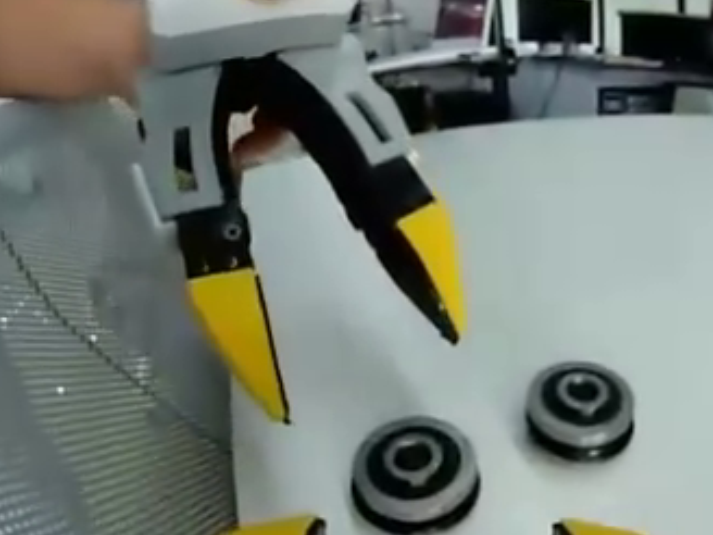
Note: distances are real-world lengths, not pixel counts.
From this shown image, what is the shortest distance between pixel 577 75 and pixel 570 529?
2178 millimetres

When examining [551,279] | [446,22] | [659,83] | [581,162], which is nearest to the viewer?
[551,279]

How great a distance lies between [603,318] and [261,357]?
179 mm

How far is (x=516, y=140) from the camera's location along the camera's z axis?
1.860 ft

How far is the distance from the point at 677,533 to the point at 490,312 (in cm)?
15.2

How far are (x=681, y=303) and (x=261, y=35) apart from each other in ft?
0.830

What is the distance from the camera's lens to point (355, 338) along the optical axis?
240mm

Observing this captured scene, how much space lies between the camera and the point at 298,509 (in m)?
0.152

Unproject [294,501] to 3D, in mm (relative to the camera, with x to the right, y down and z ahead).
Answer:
(-26, 86, 155)

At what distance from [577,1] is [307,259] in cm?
259.1

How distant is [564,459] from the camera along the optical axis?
149 millimetres

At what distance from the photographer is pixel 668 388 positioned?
16.7cm

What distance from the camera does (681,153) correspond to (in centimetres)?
48.1

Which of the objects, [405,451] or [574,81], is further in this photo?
[574,81]

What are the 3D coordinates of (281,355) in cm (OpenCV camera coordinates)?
(-4.0, 4.5, 23.5)

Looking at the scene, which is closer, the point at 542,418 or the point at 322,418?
the point at 542,418

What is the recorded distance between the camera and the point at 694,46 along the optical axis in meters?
1.844

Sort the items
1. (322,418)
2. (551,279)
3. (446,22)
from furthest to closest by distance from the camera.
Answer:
(446,22)
(551,279)
(322,418)

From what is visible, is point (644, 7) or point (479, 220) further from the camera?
point (644, 7)

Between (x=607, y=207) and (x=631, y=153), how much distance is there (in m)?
0.213

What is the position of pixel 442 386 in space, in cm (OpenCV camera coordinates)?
(3.8, 5.3, 19.8)

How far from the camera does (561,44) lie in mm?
2138

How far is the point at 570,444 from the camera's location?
140 millimetres
